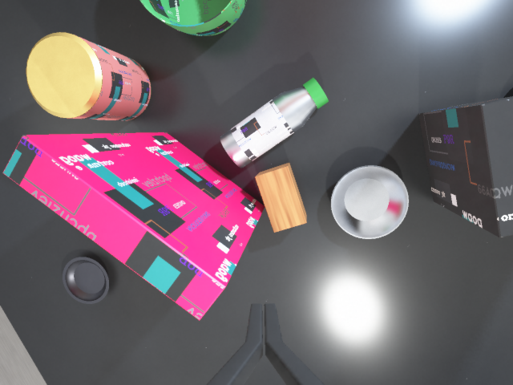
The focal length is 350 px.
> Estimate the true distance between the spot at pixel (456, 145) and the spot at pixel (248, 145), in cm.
19.4cm
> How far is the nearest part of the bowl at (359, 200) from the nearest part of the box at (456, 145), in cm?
3.0cm
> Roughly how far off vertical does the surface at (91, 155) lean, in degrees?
0 degrees
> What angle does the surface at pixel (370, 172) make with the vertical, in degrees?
45 degrees
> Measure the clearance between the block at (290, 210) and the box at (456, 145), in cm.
14.2cm
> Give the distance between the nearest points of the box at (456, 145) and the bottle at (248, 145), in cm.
9.9cm
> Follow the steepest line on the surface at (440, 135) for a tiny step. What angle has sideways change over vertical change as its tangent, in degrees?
0 degrees
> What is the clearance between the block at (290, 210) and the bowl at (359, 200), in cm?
2.9cm
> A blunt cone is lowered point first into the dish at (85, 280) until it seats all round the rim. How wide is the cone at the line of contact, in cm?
5.8cm
